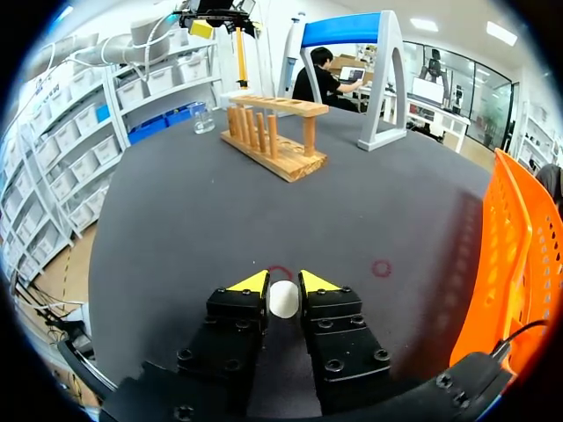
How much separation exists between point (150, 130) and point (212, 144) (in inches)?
62.16

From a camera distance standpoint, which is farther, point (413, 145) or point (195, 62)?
point (195, 62)

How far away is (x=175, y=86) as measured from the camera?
1.342 meters

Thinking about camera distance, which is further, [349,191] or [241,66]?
[241,66]

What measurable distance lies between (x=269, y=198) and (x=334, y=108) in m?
0.484

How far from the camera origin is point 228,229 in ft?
0.577

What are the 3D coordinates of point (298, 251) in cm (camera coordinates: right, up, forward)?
(1.1, -3.9, 15.1)

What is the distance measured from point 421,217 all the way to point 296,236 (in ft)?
0.457

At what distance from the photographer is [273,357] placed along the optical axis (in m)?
0.088

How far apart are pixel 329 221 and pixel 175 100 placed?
2500 mm

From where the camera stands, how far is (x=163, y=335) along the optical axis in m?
0.093

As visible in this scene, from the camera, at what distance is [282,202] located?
0.655 feet

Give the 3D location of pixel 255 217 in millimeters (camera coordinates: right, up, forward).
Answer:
(-30, -12, 186)

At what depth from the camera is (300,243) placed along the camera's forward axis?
0.157 meters

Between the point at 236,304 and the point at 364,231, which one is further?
the point at 364,231

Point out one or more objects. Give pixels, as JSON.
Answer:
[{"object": "small red ring", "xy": [383, 268]}]

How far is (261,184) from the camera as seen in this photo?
0.750ft

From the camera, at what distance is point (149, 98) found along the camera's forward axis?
1183 mm
